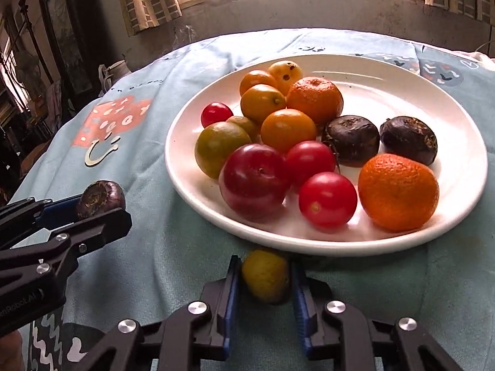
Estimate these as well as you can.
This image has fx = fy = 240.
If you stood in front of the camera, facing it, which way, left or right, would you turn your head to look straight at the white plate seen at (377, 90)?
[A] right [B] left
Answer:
B
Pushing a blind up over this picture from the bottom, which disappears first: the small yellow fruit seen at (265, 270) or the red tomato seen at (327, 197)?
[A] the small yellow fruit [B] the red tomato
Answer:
A
